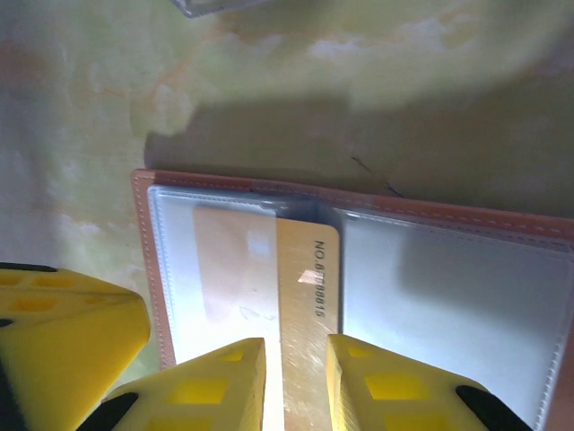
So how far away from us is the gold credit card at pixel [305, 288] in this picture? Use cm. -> 10.8 centimeters.
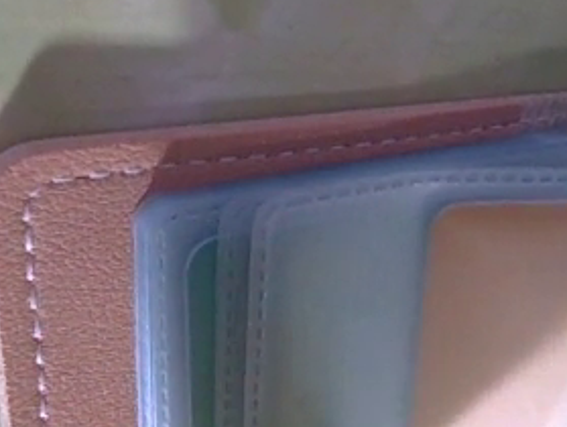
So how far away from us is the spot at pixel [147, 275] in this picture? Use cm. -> 7.5 centimeters.
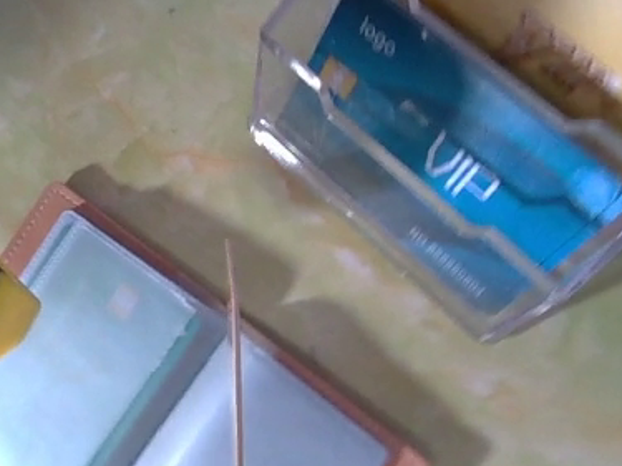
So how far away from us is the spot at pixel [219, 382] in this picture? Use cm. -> 19.9 centimeters.
